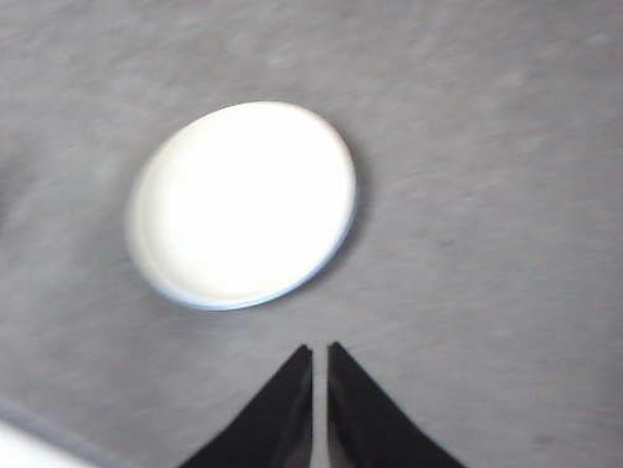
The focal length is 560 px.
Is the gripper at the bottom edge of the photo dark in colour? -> Yes, it is black
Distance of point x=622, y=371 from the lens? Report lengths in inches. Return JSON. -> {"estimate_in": 15.6}
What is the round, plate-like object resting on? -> A grey surface
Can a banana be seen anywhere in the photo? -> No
